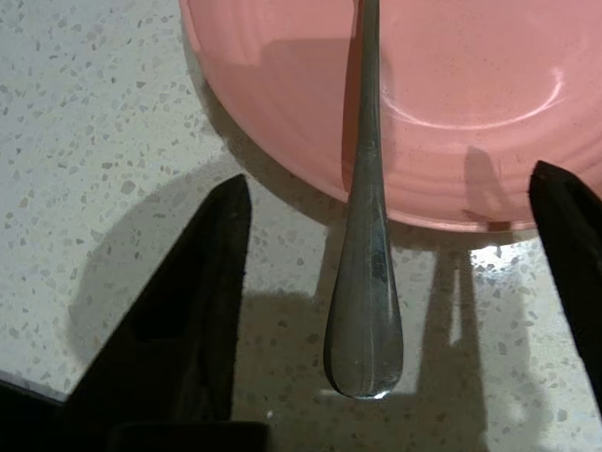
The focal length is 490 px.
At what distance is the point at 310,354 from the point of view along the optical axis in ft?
0.56

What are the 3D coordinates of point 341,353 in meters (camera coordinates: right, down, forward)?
(0.011, 0.034, 0.130)

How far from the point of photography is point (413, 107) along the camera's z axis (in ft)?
0.56

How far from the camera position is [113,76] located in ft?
0.65

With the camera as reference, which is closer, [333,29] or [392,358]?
[392,358]

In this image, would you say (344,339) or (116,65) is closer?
(344,339)

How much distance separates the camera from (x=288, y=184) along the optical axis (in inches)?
7.07

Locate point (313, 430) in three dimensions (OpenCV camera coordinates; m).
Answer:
(0.004, 0.069, 0.166)

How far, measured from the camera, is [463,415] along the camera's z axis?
159mm

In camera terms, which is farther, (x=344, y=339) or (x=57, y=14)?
(x=57, y=14)

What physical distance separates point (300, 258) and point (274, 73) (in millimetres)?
66

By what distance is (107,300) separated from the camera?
18.4 cm

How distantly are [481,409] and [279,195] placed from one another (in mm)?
101

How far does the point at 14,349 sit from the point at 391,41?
0.18 m

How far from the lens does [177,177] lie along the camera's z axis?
18.7 cm

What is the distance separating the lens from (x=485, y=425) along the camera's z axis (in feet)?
0.52

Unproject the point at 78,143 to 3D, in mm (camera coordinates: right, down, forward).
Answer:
(-86, -32, 195)

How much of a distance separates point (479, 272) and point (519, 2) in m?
0.10

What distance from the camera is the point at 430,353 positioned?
16.3 centimetres

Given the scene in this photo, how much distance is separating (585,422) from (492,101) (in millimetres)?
112

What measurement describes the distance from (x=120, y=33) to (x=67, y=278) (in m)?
0.10
